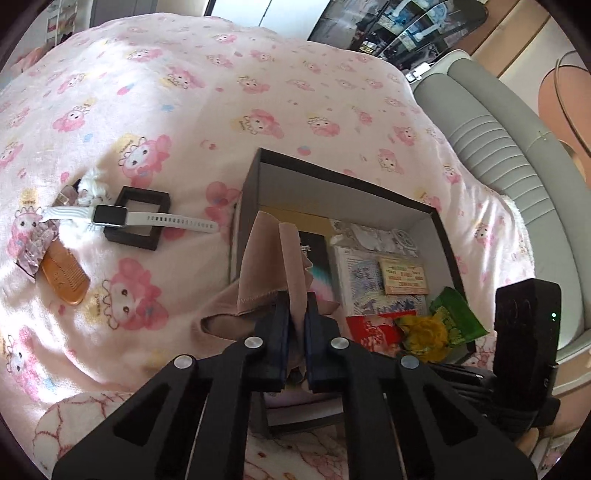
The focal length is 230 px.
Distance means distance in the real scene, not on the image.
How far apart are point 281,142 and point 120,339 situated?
14.13 inches

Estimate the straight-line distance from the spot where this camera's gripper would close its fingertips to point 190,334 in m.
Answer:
0.121

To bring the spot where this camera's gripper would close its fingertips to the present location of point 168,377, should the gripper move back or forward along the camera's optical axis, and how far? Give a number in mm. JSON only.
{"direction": "back", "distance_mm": 75}

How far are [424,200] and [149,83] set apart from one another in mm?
617

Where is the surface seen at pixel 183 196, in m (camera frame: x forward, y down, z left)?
(0.242, -0.054, 0.131)

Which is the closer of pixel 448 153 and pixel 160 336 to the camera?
pixel 160 336

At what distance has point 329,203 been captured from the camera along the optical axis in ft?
0.910

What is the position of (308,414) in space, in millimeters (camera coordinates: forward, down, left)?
(133, 128, -11)

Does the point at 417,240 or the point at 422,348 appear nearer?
the point at 422,348

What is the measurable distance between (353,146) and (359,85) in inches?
17.45

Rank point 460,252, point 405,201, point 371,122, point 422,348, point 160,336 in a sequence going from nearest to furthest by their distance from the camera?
point 160,336 → point 422,348 → point 405,201 → point 460,252 → point 371,122

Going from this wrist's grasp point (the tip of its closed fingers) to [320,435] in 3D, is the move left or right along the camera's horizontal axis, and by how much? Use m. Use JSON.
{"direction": "right", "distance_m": 0.026}

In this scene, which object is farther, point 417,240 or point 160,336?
point 417,240

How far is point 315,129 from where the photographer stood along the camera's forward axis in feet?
1.373

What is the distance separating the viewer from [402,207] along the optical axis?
0.295m

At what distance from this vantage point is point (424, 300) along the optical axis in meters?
0.300

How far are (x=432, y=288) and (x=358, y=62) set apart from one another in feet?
3.222

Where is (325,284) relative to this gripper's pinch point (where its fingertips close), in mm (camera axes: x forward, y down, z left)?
(103, 10, -34)

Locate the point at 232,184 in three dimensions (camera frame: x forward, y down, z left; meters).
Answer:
(0.279, -0.073, 0.079)

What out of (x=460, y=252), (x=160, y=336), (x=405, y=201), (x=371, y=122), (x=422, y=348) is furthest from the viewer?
(x=371, y=122)

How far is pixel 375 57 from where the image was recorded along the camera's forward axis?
78.2 centimetres

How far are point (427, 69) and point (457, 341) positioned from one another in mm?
1376

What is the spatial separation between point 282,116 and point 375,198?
0.851 ft

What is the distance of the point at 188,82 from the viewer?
1.037 feet

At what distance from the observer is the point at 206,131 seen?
0.295 metres

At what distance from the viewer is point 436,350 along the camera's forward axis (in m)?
0.216

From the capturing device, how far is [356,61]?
2.444 ft
